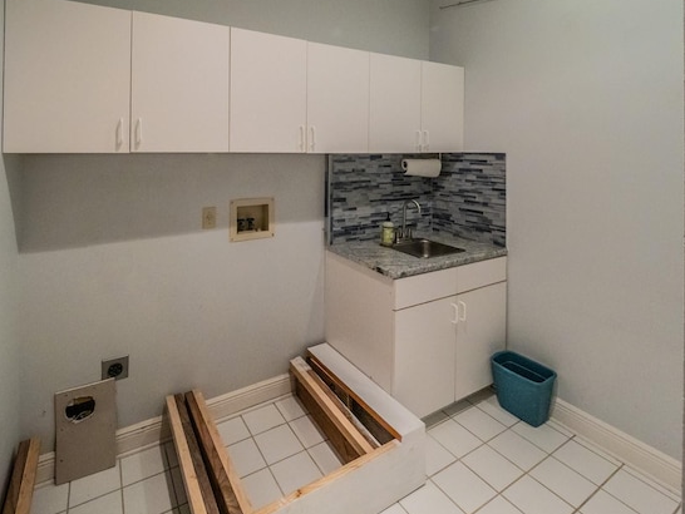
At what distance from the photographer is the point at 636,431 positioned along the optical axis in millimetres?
2075

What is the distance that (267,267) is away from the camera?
2.37m

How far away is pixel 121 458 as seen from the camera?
2038mm

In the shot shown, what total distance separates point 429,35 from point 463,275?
178 cm

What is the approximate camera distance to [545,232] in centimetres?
232

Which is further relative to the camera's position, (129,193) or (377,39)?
(377,39)

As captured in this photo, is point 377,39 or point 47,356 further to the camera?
point 377,39

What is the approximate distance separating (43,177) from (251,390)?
5.08 ft

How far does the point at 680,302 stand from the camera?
1867mm

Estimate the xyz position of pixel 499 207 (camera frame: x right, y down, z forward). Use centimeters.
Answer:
(97, -31, 252)

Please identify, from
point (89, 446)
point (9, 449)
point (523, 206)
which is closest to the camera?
point (9, 449)

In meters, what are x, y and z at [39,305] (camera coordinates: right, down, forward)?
(-1.36, 0.21, 1.77)

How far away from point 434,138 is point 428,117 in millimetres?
140

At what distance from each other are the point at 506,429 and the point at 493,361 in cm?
37

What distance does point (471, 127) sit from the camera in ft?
8.62

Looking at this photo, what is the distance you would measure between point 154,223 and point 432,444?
72.3 inches

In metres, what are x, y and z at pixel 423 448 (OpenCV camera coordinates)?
(0.37, 0.88, 1.91)

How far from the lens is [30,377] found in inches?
70.9

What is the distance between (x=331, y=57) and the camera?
2.03m

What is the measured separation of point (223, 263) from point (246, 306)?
292 millimetres

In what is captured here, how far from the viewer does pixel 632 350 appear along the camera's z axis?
2051mm

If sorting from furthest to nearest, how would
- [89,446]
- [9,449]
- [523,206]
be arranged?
[523,206] → [89,446] → [9,449]

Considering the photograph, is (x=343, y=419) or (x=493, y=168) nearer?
(x=343, y=419)
